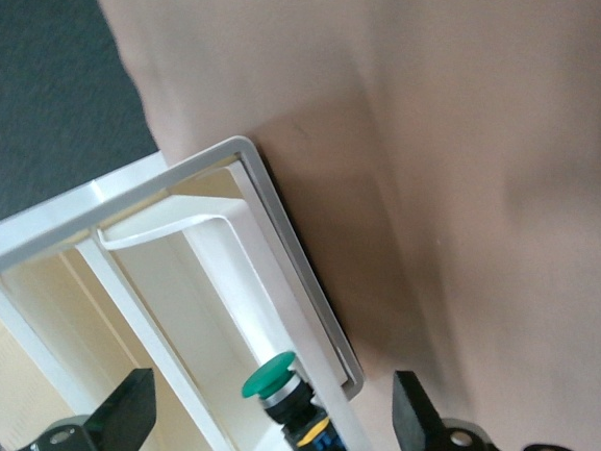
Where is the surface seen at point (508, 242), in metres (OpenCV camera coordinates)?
(0.089, 0.007, 0.173)

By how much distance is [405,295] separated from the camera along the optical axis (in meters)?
0.266

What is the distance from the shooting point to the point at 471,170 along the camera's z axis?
0.172m

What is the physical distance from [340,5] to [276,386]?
0.693 feet

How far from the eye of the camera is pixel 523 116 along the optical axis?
14.2 cm

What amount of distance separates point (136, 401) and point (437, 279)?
0.166 m

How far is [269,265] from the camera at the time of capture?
21.5cm

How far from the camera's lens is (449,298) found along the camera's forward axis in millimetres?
227

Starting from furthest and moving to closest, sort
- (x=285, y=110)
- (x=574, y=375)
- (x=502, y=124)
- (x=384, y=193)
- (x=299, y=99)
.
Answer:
1. (x=285, y=110)
2. (x=299, y=99)
3. (x=384, y=193)
4. (x=574, y=375)
5. (x=502, y=124)

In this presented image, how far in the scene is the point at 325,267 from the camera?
14.24 inches

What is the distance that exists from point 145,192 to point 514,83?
0.833 feet

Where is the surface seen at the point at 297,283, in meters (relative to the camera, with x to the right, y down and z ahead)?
(-0.003, 0.055, 0.380)

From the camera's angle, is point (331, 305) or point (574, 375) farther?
point (331, 305)

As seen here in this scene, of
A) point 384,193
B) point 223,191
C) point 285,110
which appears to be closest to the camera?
point 384,193

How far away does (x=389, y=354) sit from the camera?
13.19 inches

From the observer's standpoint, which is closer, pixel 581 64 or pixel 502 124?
pixel 581 64

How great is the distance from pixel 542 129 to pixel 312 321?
29.1cm

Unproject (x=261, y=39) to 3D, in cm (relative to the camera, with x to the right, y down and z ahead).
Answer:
(-2.5, -12.0, 26.4)

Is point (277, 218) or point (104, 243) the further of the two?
point (277, 218)

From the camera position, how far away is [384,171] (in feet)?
0.732

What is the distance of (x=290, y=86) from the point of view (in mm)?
264

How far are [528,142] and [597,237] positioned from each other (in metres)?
0.041

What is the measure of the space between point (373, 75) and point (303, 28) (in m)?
0.056
